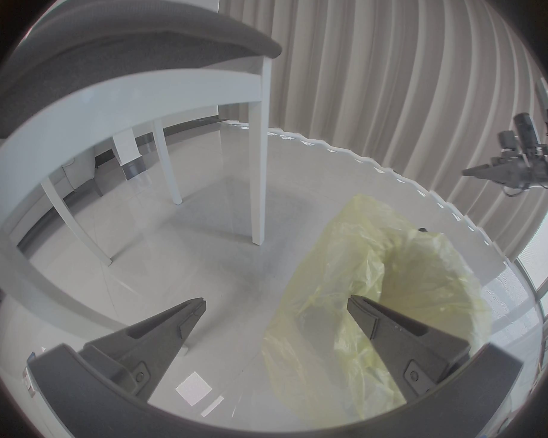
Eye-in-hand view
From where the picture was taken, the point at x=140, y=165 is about 0.697m away.
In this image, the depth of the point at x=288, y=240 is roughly 0.463m.
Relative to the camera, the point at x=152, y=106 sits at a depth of 0.080m.
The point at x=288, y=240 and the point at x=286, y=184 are 0.321m apart.
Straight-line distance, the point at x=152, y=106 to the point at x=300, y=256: 0.425m.
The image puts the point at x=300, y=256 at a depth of 0.424m.
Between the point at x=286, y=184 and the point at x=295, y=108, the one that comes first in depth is the point at x=286, y=184.
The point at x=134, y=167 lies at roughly 0.668m from the camera.
